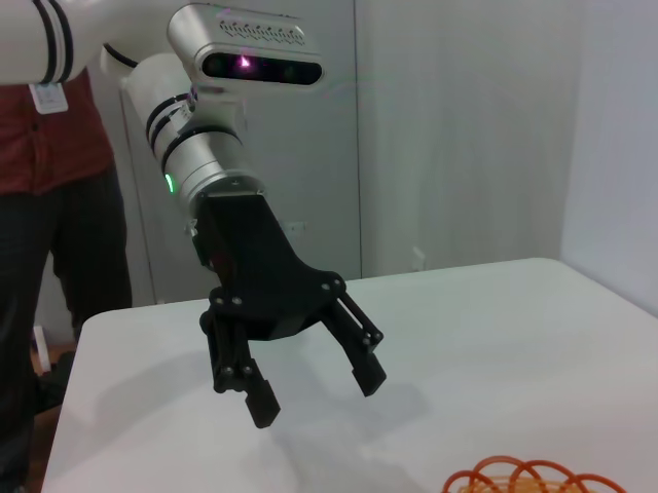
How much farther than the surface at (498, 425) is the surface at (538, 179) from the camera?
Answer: By about 0.634 m.
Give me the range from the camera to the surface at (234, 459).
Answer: The depth is 0.481 m.
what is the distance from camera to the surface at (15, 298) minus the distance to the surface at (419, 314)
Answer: The gap is 0.555 m.
